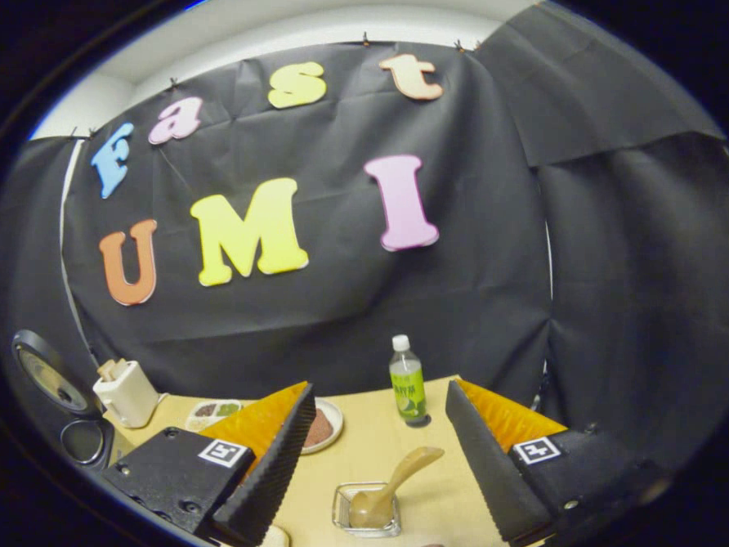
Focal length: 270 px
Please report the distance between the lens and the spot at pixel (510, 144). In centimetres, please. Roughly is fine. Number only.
69
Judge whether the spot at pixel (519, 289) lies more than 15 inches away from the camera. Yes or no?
Yes
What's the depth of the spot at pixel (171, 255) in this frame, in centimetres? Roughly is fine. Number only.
66
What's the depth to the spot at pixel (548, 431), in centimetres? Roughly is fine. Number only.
7
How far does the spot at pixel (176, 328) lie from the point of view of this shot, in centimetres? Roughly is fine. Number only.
66
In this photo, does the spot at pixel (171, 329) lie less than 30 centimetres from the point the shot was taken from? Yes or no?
No
